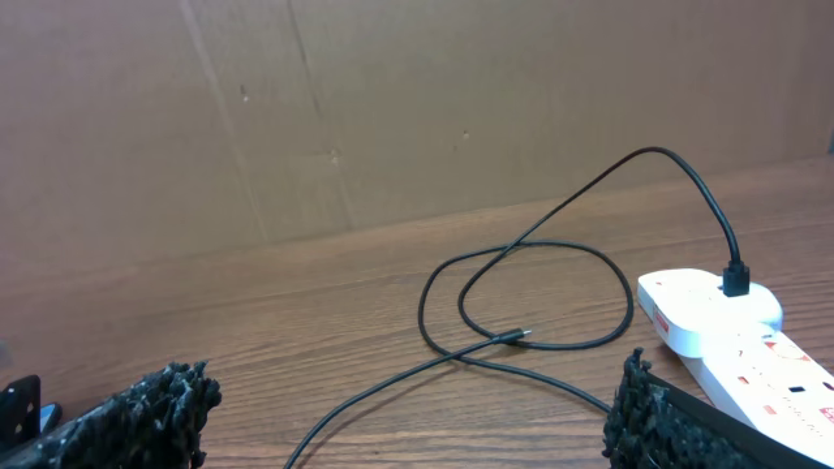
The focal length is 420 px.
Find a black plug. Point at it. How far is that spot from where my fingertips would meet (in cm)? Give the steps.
Where the fingertips would meet: at (411, 387), depth ≈ 9.5 cm
Black plug: at (736, 272), depth ≈ 27.2 cm
Ahead = object depth − fingertip depth = 27.2 − 9.5 = 17.7 cm
Right of the fingertips ≈ 21.1 cm
Down from the fingertips ≈ -0.9 cm
Total distance = √(ahead² + right² + down²) = √(17.7² + 21.1² + (-0.9)²) = 27.6 cm
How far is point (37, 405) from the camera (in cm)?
33.3
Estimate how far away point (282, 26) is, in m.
0.546
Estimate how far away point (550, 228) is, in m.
0.534
